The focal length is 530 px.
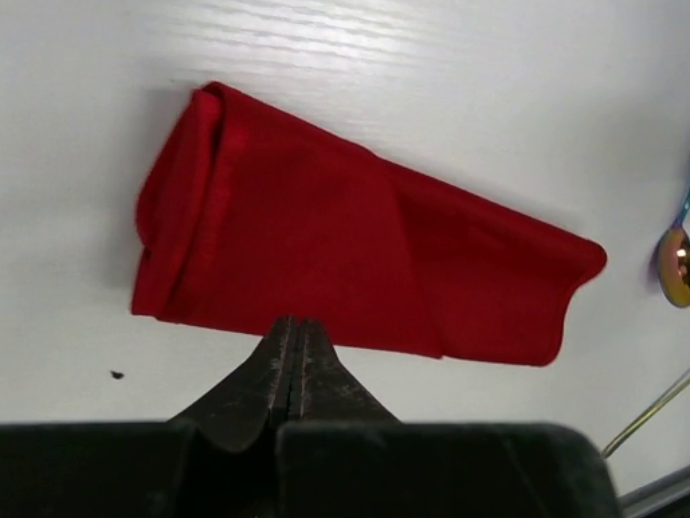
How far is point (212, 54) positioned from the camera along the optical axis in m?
0.182

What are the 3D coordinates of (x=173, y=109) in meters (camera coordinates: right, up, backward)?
(-0.060, 0.052, -0.182)

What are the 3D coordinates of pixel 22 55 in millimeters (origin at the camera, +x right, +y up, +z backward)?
(-98, 62, -155)

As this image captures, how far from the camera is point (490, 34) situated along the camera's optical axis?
237 mm

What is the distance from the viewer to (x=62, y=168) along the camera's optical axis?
0.559 ft

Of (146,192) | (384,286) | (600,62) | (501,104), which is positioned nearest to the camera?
(146,192)

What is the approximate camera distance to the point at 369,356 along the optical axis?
0.271 m

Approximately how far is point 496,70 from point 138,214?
0.171 metres

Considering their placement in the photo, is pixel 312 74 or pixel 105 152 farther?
pixel 312 74

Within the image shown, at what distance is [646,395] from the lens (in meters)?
0.440

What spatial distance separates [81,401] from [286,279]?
0.095m

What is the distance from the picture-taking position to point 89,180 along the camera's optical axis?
17.6cm

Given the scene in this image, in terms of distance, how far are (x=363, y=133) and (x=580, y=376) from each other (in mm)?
261

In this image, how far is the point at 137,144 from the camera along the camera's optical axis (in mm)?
180

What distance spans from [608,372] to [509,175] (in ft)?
0.683

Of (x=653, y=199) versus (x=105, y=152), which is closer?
(x=105, y=152)

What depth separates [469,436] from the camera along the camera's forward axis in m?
0.033

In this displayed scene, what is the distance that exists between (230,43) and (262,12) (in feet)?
0.053

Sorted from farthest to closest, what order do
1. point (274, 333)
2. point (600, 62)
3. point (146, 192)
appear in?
1. point (600, 62)
2. point (146, 192)
3. point (274, 333)

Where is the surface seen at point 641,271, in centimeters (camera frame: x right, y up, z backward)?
(20.3, -0.9, -36.7)

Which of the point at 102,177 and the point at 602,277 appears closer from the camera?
the point at 102,177

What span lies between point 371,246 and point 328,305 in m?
0.030

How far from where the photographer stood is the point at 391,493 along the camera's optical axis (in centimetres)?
3.1
